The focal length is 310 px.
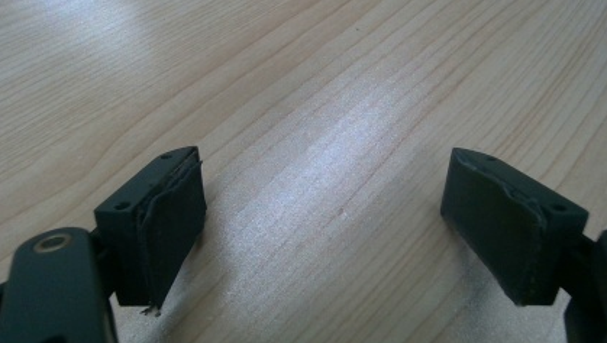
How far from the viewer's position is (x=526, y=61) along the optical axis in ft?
0.428

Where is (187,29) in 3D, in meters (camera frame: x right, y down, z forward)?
(-0.050, -0.062, 0.135)

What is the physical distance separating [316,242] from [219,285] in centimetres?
3.2

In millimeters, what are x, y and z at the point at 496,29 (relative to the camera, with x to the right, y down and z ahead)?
(86, -63, 138)

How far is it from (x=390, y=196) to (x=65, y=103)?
125 millimetres

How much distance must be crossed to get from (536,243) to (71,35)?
178 millimetres

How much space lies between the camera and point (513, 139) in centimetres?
11.4

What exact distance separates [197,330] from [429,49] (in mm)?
135

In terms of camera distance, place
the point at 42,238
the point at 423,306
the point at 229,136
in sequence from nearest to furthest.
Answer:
the point at 42,238 → the point at 423,306 → the point at 229,136

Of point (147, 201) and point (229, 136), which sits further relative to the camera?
point (229, 136)

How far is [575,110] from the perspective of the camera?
0.120 m

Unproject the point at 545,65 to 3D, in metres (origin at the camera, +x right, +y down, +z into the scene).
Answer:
(0.101, -0.044, 0.130)

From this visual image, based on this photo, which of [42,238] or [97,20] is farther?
[97,20]

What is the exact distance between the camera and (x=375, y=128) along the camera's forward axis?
0.380 feet

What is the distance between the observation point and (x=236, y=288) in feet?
0.302

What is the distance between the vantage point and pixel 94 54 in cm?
12.9

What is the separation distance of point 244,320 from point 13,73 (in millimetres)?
133

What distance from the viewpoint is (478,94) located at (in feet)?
0.403

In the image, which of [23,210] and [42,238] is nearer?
[42,238]

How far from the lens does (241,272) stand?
3.69 inches

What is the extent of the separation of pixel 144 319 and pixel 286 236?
4.6 centimetres

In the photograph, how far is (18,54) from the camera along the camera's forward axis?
128mm

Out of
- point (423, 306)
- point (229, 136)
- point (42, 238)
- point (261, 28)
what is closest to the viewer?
point (42, 238)
